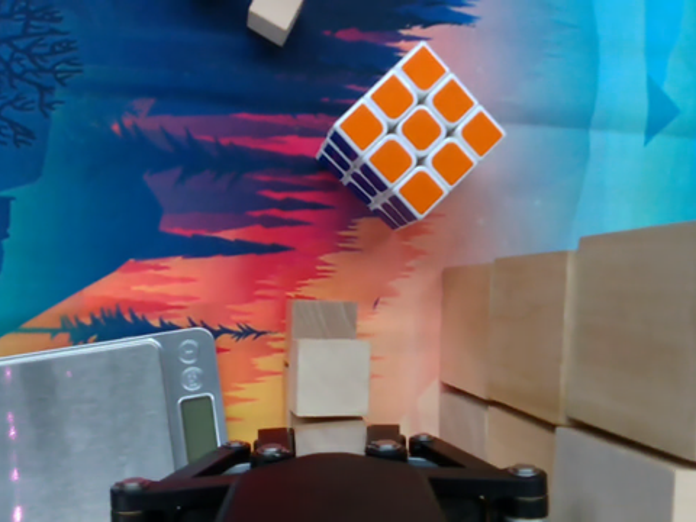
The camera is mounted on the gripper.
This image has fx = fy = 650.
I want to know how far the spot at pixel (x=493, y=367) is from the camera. 272 mm.
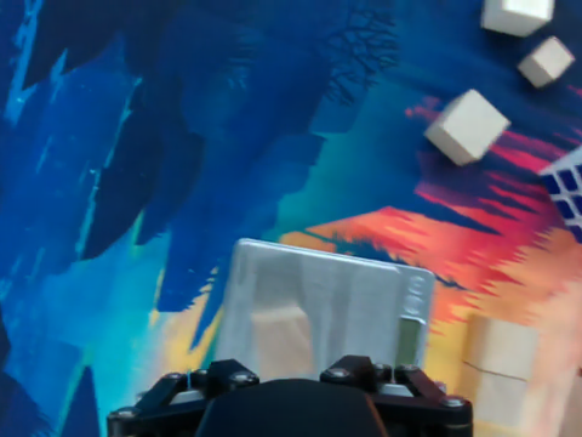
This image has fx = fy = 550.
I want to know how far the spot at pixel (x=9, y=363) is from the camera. 326 mm.
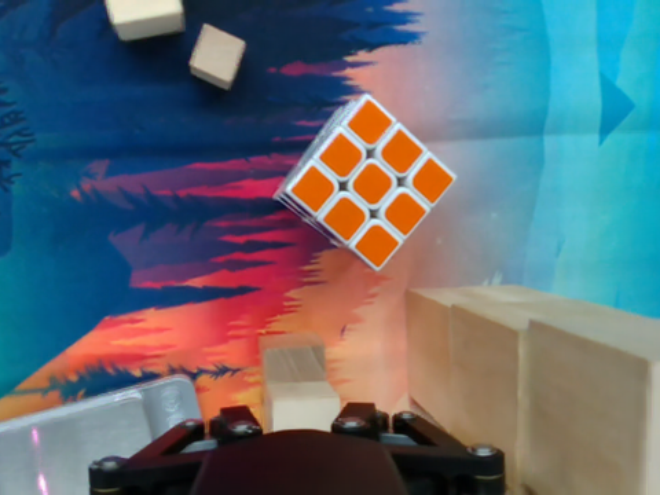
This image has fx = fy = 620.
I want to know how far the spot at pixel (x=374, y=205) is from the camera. 270 mm.
